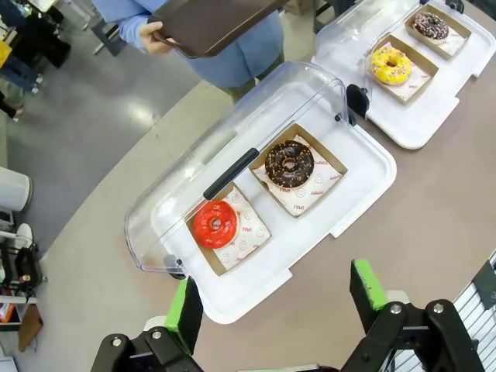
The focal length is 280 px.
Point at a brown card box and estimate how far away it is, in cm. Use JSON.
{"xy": [312, 139], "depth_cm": 51.6}
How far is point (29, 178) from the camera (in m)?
2.27
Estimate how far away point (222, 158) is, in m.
0.40
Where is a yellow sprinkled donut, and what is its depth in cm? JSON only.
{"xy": [391, 66], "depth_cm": 50.1}
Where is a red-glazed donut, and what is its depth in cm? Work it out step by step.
Pixel: (215, 225)
Edge pixels: (199, 242), (232, 209)
Size in the image = √((232 - 199)² + (242 - 209)²) = 47 px
True size ≈ 9.3 cm
Distance = focal length · true size / size in the image = 280 · 9.3 / 47 = 55.4 cm
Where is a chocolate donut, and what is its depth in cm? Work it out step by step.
Pixel: (290, 162)
Edge pixels: (265, 164), (314, 164)
Size in the image = 314 - 265 = 49 px
True size ≈ 9.2 cm
Distance = focal length · true size / size in the image = 280 · 9.2 / 49 = 52.6 cm
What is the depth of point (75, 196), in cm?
197.4
